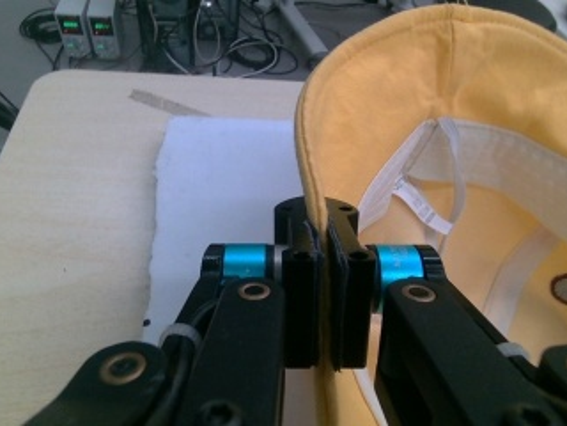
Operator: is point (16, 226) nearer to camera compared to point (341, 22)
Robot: Yes.
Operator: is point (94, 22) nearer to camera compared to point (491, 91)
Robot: No.
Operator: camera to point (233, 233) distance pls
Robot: 0.194 meters.
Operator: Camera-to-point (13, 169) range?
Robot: 0.215 meters.
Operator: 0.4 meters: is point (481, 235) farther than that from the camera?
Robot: No.
